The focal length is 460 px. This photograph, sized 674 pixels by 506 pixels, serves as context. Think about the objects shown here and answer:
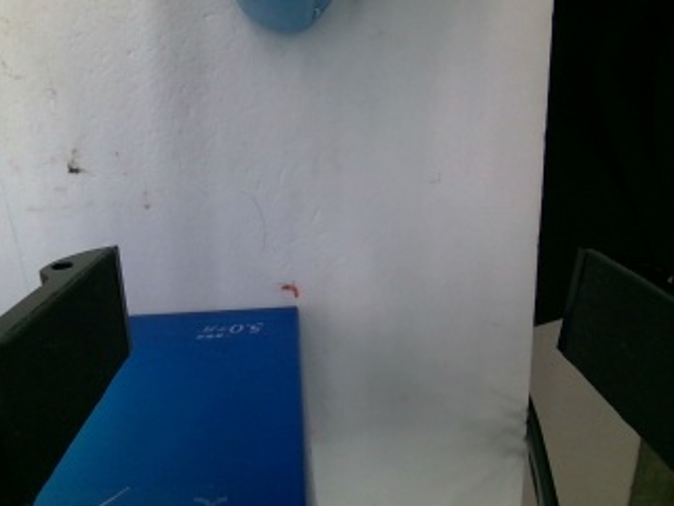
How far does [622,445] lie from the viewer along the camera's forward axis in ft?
3.766

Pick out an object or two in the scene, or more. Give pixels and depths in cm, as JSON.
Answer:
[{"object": "box", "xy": [205, 420], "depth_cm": 16.1}]

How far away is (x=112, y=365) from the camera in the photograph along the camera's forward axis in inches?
3.48

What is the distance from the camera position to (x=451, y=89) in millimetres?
248

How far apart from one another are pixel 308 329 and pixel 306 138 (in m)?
0.111

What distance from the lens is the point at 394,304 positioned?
0.275 metres

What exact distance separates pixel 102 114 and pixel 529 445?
13.03 inches

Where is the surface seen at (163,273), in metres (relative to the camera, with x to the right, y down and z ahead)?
(-0.100, 0.011, 0.255)

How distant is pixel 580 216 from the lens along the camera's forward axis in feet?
1.152

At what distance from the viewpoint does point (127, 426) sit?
0.514 ft

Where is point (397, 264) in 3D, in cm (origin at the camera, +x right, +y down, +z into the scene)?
(3.4, 0.7, 26.9)

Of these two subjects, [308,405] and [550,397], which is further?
[550,397]

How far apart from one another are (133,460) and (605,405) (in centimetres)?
122.5

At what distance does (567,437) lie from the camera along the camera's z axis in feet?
3.697

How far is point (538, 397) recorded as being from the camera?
3.557 ft

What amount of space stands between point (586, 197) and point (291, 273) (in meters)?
0.231

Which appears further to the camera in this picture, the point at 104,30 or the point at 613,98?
the point at 613,98

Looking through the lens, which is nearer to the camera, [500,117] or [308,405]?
[500,117]
